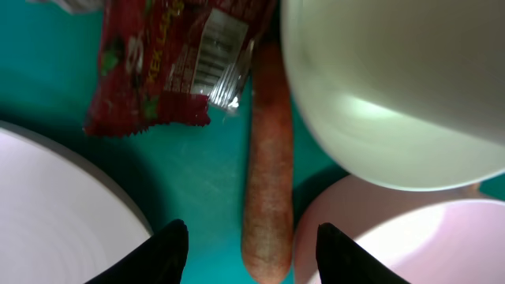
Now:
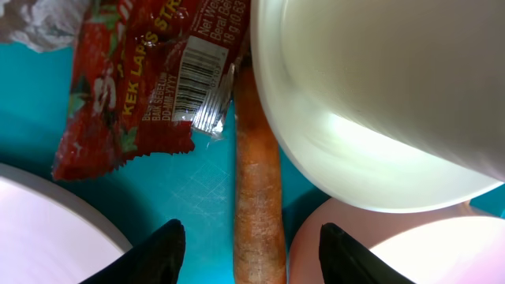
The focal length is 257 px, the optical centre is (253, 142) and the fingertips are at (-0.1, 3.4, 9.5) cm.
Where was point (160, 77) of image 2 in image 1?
[182, 48]
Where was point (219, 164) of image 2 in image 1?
[233, 141]
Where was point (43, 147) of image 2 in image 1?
[61, 112]
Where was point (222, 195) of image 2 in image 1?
[233, 171]
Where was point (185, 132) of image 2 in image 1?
[201, 106]
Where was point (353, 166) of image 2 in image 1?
[370, 144]
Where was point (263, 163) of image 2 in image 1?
[277, 140]
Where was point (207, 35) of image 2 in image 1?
[228, 9]
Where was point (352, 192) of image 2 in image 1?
[368, 169]
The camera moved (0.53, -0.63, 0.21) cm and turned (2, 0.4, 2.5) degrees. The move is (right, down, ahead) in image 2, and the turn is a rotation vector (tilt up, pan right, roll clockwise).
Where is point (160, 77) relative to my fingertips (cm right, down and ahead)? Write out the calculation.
In image 1: (182, 48)
Lens distortion: small
Without the rotation = (182, 48) rotated by (-2, -0.4, -2.5) degrees = (177, 61)
Disparity in x = 177 - 160 = 17 px
Pixels from centre = 177 - 253 = -76 px
Depth = (focal length · move right - pixels from centre · move ahead) / disparity = (257 · 0.53 - (-76) · 0.21) / 17 = (136.21 - (-15.96)) / 17 = 152.17 / 17 = 9.0 cm
Right of the camera = (x - centre x) · depth / focal length = (160 - 253) · 9.0 / 257 = -3.3 cm
Down from the camera = (y - centre y) · depth / focal length = (77 - 142) · 9.0 / 257 = -2.3 cm
From the fingertips = (right, down, depth) - fingertips = (-3.3, -2.3, 9.0) - (-0.1, 3.4, 9.5) = (-3.2, -5.7, -0.5) cm
Would closing now pinch that exact spot? no
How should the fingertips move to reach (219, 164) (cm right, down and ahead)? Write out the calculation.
In image 1: (233, 141)
Lens distortion: small
Without the rotation = (233, 141) rotated by (-2, -0.4, -2.5) degrees = (231, 151)
Disparity in y = 151 - 164 = -13 px
Pixels from centre = 151 - 142 = 9 px
Depth = (focal length · move down - pixels from centre · move ahead) / disparity = (257 · (-0.63) - 9 · 0.21) / (-13) = (-161.91 - 1.89) / (-13) = -163.8 / (-13) = 12.6 cm
Right of the camera = (x - centre x) · depth / focal length = (219 - 253) · 12.6 / 257 = -1.7 cm
Down from the camera = (y - centre y) · depth / focal length = (164 - 142) · 12.6 / 257 = 1.1 cm
From the fingertips = (right, down, depth) - fingertips = (-1.7, 1.1, 12.6) - (-0.1, 3.4, 9.5) = (-1.6, -2.3, 3.1) cm
Would closing now pinch that exact spot? no
